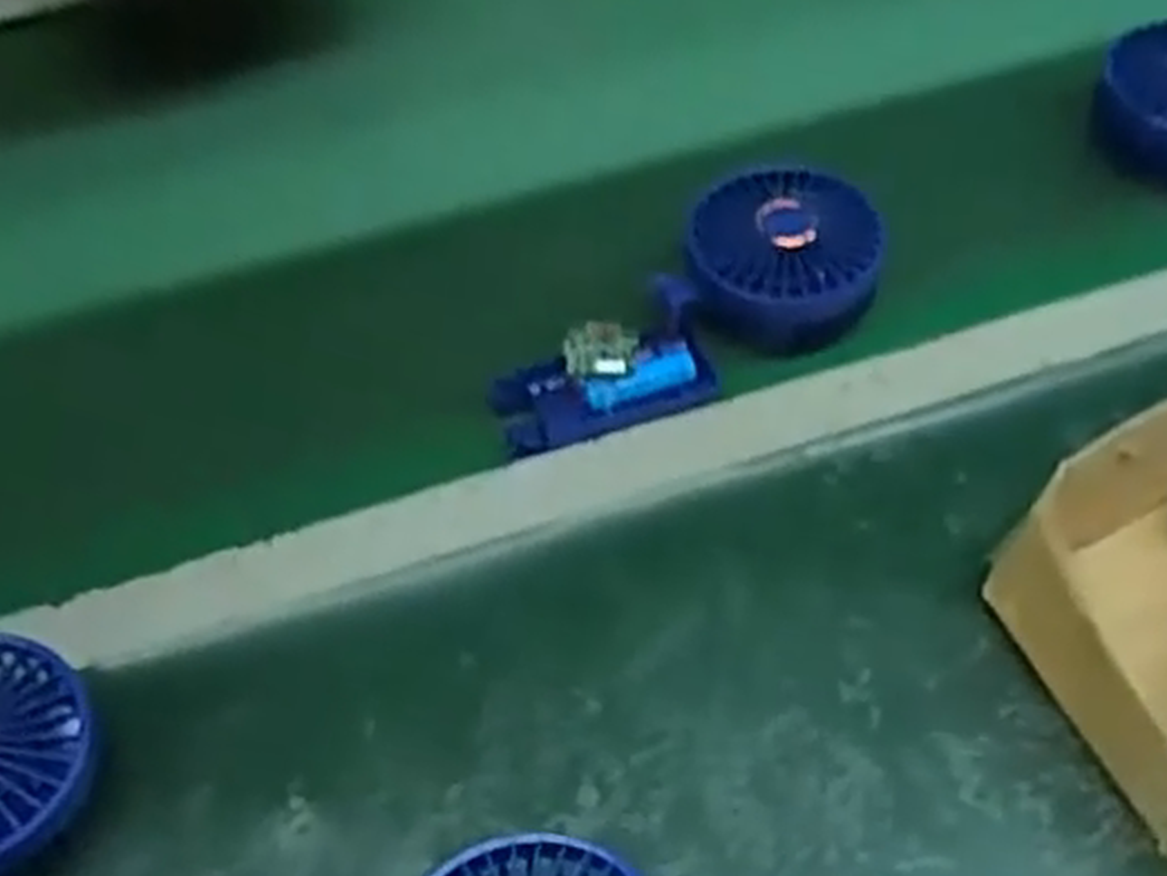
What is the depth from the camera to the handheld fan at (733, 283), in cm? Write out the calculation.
Edge pixels: (491, 404), (879, 214)
Real span across the view ≈ 19.4 cm
Span in pixels = √((879 − 491)² + (404 − 214)²) = 432 px
Focal length ≈ 1290 px
Distance = focal length × real span / span in pixels = 1290 × 19.4 / 432 = 57.9 cm
